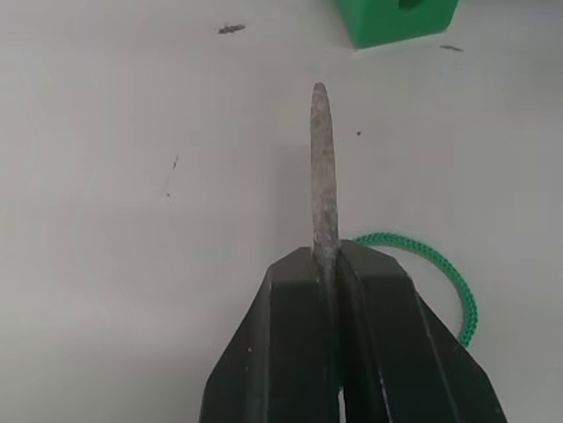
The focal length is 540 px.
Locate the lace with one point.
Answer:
(319, 180)

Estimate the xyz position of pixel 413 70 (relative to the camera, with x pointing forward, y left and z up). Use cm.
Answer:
(16.0, -3.9, 4.2)

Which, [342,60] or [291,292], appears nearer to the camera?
[291,292]

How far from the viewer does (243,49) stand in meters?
0.161

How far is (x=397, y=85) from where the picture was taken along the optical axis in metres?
0.158

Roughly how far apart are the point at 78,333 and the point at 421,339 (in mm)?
87

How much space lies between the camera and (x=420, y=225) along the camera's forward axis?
13.7 centimetres

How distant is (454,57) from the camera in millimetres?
162

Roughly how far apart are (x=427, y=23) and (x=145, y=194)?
0.094 metres

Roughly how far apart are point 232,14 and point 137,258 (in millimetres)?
83

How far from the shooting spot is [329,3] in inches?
6.66

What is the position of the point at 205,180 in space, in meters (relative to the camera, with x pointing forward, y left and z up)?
(0.141, 0.020, 0.008)

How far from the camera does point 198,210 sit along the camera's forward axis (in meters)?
0.137

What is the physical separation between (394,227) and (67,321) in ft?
0.271

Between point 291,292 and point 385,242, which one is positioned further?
point 385,242

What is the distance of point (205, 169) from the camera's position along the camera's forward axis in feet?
0.466

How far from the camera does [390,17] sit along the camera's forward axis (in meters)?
0.151
